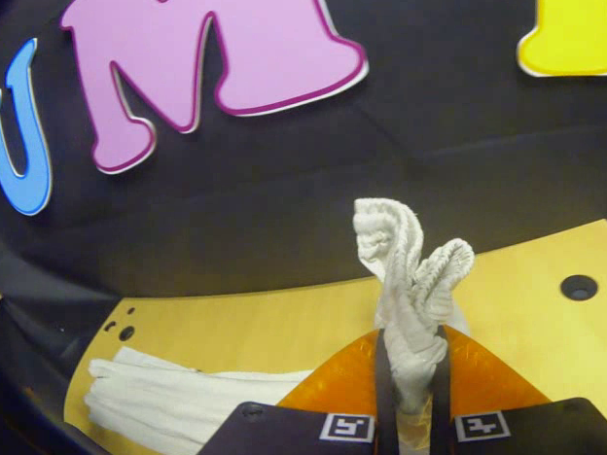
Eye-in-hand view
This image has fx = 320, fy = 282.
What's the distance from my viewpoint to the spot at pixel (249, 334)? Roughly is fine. I'd say 52 cm.
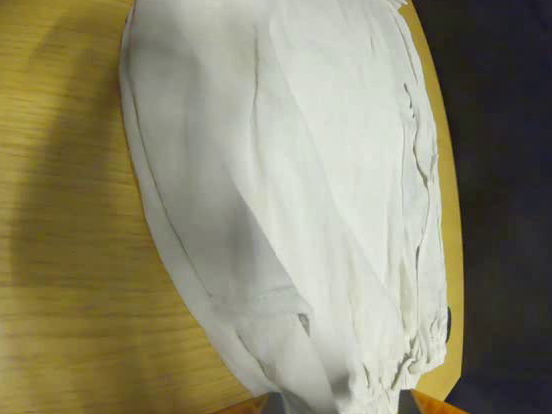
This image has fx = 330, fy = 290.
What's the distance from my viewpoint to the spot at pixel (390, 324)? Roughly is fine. I'd say 18 cm.
